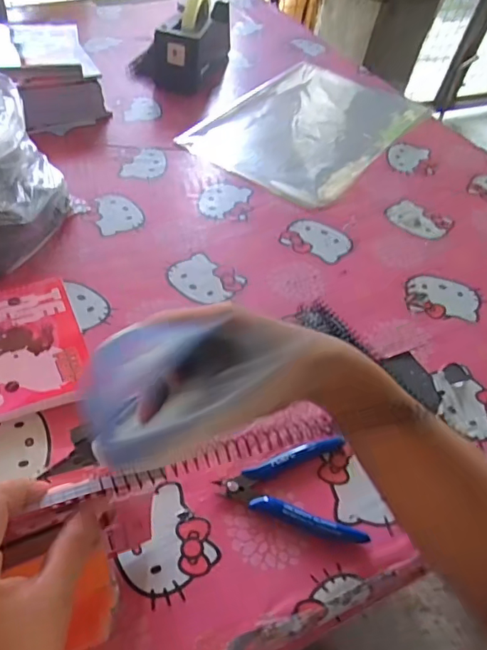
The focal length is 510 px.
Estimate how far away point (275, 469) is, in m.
0.402
